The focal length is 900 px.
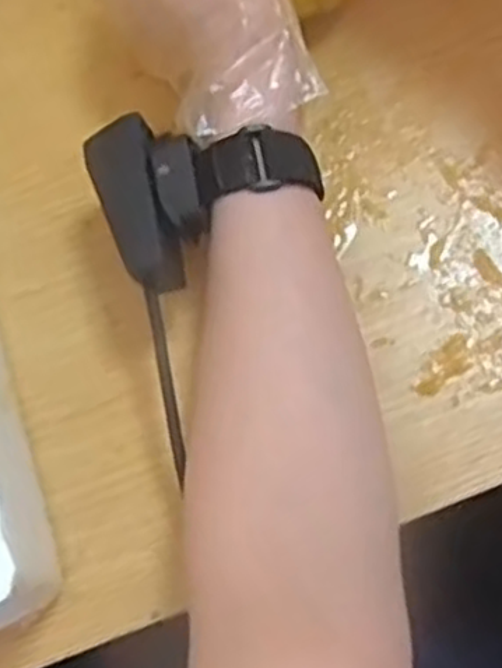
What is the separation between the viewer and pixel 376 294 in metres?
0.397

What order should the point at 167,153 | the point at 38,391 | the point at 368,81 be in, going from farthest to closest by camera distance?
the point at 368,81 → the point at 38,391 → the point at 167,153

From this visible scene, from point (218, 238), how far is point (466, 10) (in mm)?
189

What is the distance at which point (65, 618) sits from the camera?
1.189 ft

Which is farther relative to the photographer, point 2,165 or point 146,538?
point 2,165

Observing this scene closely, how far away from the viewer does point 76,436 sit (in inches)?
15.36

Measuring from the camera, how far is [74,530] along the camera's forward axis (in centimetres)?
37.3

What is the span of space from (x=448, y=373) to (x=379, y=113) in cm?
13.2

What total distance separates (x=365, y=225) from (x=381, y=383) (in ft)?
0.244

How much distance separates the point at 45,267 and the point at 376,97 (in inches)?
7.00

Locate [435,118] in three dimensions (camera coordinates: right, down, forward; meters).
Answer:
(0.089, -0.104, 0.425)

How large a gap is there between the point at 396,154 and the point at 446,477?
150 millimetres

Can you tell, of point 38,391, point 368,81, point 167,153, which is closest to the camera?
point 167,153

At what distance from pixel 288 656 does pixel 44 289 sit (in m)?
0.200

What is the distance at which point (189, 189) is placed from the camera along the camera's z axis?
352 millimetres

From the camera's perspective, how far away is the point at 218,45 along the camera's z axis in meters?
0.365

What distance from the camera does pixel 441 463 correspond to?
37.2cm

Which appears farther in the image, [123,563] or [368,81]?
[368,81]

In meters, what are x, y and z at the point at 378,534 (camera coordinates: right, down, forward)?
(0.045, 0.070, 0.328)

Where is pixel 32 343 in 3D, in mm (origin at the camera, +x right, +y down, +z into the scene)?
(-95, 3, 399)

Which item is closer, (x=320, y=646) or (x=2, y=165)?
(x=320, y=646)

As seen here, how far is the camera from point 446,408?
0.381m

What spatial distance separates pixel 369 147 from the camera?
420 mm
